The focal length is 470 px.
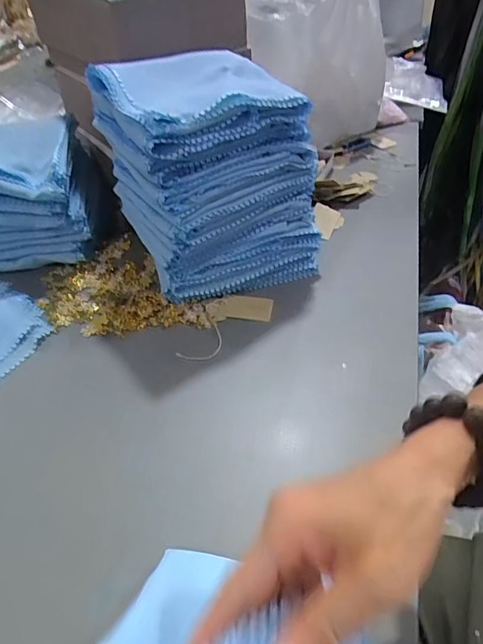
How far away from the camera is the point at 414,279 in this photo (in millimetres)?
605

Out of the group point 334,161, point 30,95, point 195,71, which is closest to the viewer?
point 195,71

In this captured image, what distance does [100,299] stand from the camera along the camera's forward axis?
607 mm

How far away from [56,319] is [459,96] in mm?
1018

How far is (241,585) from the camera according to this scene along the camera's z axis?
0.727 ft

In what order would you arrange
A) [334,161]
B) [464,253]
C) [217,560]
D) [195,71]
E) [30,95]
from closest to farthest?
[217,560], [195,71], [334,161], [30,95], [464,253]

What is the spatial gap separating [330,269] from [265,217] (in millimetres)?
124

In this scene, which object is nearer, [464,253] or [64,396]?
[64,396]

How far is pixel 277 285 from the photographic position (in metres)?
0.610

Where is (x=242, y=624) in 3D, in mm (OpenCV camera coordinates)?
(1, 140, 215)

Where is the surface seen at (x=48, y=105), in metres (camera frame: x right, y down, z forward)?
(-0.454, -0.510, 1.097)

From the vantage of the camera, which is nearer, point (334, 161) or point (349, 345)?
point (349, 345)

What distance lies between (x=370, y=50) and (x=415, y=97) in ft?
0.494

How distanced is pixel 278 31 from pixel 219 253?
35.5cm

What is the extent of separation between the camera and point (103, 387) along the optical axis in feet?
1.734

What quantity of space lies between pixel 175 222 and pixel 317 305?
0.661ft

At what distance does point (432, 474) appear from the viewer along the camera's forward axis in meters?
0.242

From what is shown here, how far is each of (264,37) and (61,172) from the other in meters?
0.354

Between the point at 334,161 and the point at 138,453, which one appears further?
the point at 334,161

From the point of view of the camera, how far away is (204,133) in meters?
0.455

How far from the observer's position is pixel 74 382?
0.527 meters

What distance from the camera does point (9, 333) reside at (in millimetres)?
566

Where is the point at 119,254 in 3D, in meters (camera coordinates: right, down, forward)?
(-0.176, -0.098, 0.671)
